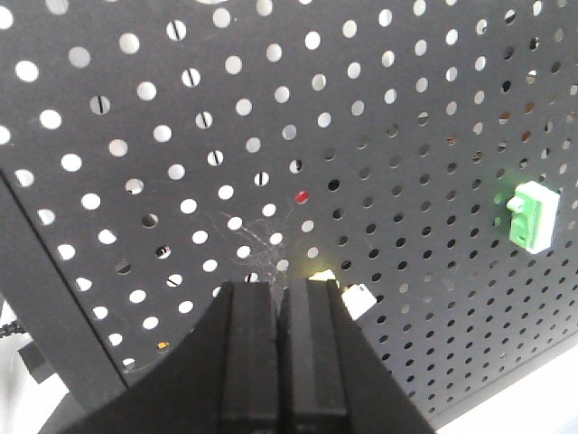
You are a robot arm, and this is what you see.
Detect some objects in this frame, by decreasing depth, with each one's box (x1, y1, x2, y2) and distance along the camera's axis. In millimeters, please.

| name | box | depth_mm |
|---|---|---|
| green plastic block | [507, 181, 560, 254] | 235 |
| black perforated panel | [0, 0, 578, 418] | 214 |

